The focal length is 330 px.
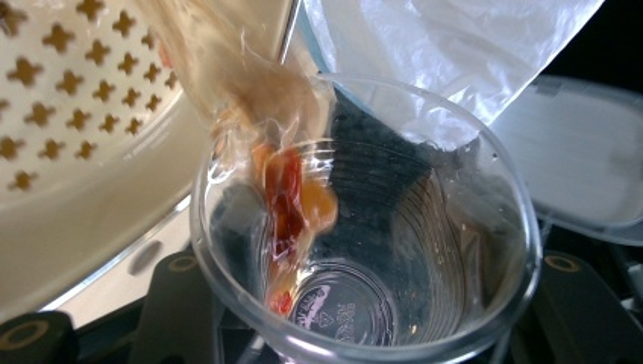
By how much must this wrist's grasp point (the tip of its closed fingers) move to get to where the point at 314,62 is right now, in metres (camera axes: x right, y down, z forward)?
(-0.014, -0.108, 0.170)

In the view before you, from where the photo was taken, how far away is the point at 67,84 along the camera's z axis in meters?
0.199

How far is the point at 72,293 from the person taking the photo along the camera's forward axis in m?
0.312

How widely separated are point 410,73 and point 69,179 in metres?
0.258

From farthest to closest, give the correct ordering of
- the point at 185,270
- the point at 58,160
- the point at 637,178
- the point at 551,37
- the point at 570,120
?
the point at 570,120 > the point at 637,178 > the point at 58,160 > the point at 551,37 > the point at 185,270

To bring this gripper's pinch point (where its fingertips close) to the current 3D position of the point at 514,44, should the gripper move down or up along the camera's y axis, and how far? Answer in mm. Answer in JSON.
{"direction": "up", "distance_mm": 89}

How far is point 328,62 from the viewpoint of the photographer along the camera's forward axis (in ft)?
0.890

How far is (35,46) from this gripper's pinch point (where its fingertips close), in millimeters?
188

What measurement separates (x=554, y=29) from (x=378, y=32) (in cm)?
10.2

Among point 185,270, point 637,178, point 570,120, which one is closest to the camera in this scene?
point 185,270

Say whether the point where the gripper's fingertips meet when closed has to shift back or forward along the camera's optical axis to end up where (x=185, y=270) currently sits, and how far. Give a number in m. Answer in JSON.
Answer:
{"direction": "back", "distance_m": 0.042}

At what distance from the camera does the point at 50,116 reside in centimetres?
20.0

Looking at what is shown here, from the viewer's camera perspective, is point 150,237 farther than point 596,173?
Yes

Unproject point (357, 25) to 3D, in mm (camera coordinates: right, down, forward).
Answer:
(26, -110, 231)

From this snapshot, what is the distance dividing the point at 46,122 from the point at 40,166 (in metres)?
0.032

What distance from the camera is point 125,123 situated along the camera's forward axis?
0.259 metres

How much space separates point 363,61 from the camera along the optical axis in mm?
250

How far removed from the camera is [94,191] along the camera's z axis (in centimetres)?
26.7

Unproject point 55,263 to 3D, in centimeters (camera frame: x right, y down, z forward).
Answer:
(-21.9, 6.7, 27.0)

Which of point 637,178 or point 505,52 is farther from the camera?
point 637,178

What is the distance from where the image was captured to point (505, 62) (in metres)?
0.208

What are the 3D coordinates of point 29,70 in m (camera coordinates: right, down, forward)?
(-0.157, -0.060, 0.177)

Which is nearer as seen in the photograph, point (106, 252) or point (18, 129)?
point (18, 129)

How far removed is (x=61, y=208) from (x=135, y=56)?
4.99 inches

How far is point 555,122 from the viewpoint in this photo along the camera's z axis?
364 millimetres

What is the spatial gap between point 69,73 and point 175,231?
282mm

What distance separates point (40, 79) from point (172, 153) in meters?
0.157
